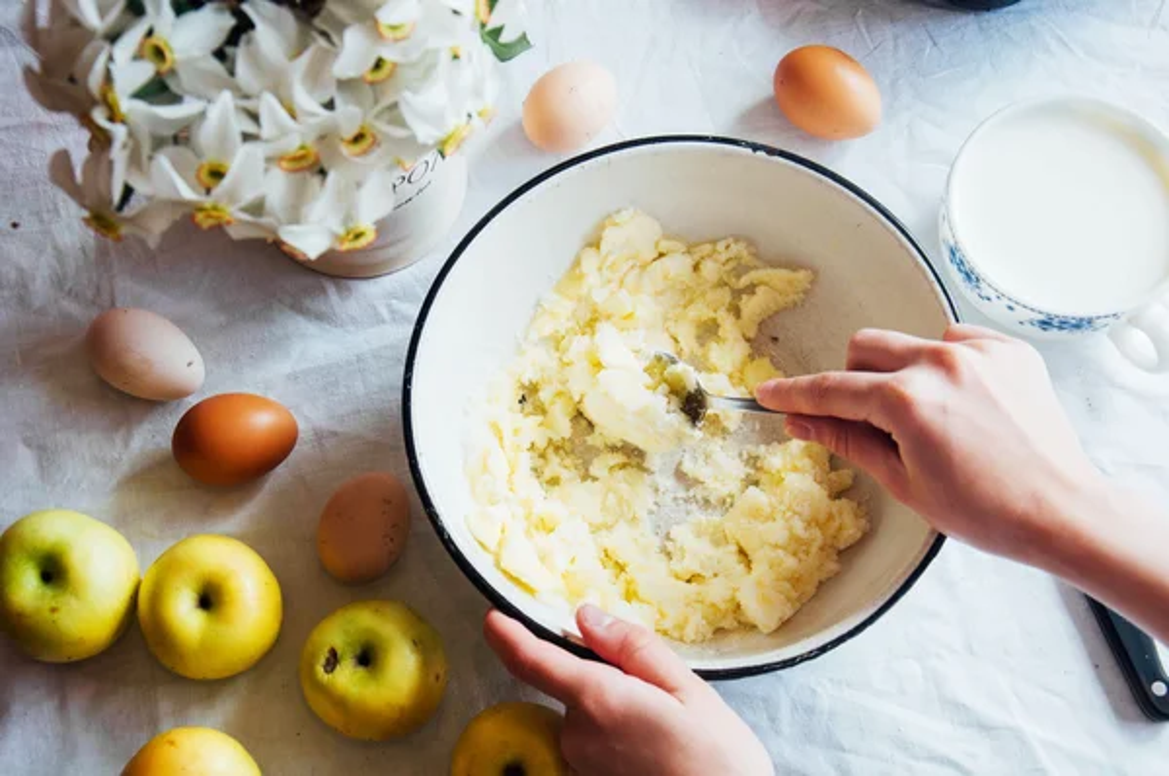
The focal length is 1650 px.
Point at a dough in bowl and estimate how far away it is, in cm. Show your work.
Location: (643, 457)
Edge pixels: (604, 223), (710, 636)
Apparent span = √((710 - 604)² + (636 - 223)²) = 426 px
True span ≈ 19.6 cm
Depth = focal length × true span / apparent span = 1650 × 19.6 / 426 = 75.9 cm
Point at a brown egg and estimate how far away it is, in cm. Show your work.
Location: (232, 439)
Edge pixels: (172, 451), (295, 426)
Apparent span = √((295 - 172)² + (451 - 426)²) = 126 px
True span ≈ 5.6 cm
Depth = focal length × true span / apparent span = 1650 × 5.6 / 126 = 73.3 cm
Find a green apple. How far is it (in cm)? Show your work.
Location: (373, 669)
Edge pixels: (301, 667), (445, 673)
Apparent span = √((445 - 301)² + (673 - 667)²) = 144 px
True span ≈ 6.3 cm
Depth = focal length × true span / apparent span = 1650 × 6.3 / 144 = 72.2 cm
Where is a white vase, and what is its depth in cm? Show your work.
Location: (408, 221)
Edge pixels: (334, 275), (466, 164)
Apparent span = √((466 - 334)² + (275 - 164)²) = 172 px
True span ≈ 8.0 cm
Depth = focal length × true span / apparent span = 1650 × 8.0 / 172 = 76.7 cm
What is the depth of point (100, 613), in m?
0.725
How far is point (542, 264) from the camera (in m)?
0.767
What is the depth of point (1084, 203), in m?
0.771
